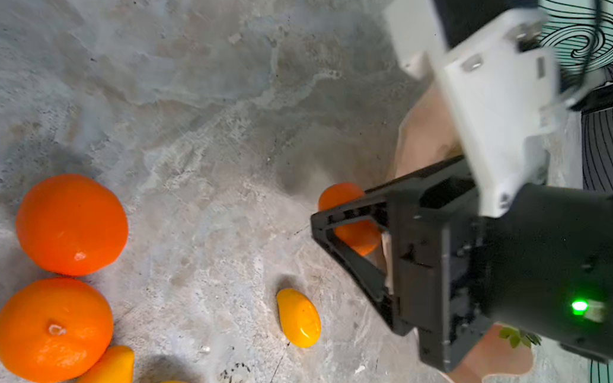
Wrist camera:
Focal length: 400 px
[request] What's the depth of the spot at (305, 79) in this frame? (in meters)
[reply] 0.314 m.
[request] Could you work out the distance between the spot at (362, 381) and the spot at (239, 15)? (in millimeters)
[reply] 266 mm.
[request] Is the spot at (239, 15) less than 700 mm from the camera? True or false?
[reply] True.
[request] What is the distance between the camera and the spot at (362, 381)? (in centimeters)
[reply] 30.1 cm.
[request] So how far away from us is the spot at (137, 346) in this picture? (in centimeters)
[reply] 20.9 cm.
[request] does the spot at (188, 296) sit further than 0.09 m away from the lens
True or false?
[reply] True.
